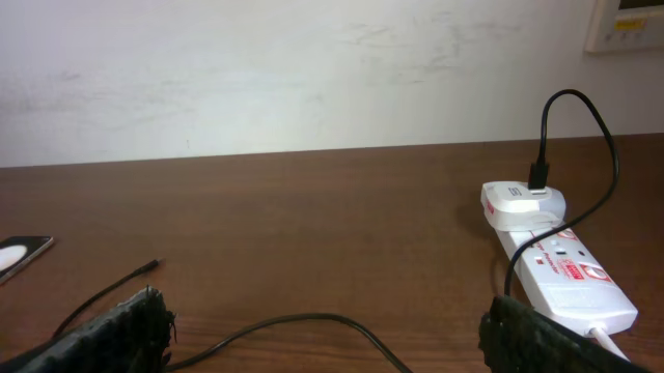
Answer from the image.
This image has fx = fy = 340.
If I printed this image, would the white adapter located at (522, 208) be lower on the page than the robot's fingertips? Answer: No.
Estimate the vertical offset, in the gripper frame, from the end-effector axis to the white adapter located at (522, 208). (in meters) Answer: You'd move 0.086 meters down.
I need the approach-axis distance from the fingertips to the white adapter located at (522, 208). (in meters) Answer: 0.219 meters from the fingertips.
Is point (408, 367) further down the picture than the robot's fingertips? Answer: Yes.
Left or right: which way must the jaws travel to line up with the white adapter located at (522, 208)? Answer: From what I can see, right.
